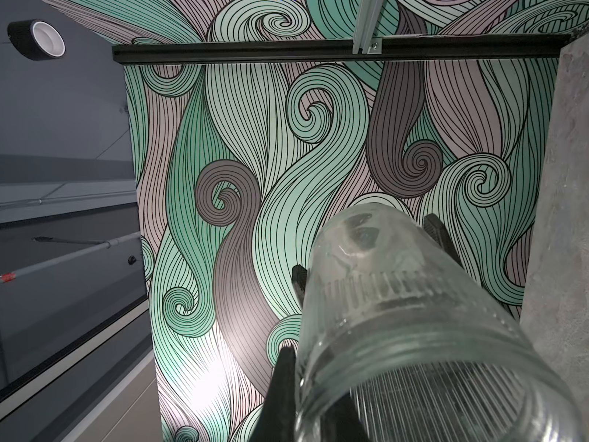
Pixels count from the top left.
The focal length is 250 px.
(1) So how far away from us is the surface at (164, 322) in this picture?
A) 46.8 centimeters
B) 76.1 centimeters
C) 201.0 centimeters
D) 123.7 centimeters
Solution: B
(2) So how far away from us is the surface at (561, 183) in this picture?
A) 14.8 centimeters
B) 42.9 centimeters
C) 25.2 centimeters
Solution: B
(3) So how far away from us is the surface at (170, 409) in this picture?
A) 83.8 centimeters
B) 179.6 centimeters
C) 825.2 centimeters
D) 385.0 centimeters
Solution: A
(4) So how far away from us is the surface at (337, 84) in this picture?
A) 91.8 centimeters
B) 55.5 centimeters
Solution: B
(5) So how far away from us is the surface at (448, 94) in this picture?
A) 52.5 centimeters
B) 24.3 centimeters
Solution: A
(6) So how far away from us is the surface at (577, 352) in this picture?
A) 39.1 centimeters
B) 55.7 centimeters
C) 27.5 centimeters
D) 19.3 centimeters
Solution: A
